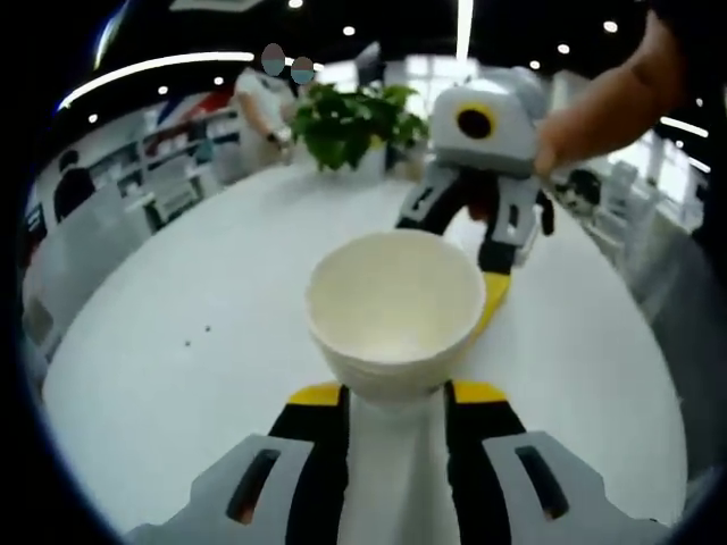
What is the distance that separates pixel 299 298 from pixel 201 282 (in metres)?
0.19

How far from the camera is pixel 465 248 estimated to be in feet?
1.13

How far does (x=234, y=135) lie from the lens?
13.079 feet

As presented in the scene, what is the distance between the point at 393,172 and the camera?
69.7 cm

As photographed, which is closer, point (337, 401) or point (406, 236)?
point (337, 401)

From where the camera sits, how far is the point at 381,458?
13.4 centimetres

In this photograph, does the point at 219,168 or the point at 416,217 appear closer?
the point at 416,217

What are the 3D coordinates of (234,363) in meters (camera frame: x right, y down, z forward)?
(-0.149, 0.082, 0.191)

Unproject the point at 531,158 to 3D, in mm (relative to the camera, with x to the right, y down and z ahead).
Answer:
(96, -81, 127)

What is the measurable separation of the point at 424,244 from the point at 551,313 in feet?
0.71

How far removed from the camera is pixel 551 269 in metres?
0.30

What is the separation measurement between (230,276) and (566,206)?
9.350 ft

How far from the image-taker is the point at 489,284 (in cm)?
13.2

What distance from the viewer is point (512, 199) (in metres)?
0.15

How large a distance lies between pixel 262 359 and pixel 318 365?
0.06 metres

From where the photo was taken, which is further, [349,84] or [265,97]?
[349,84]

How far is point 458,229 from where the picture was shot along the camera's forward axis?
1.285ft
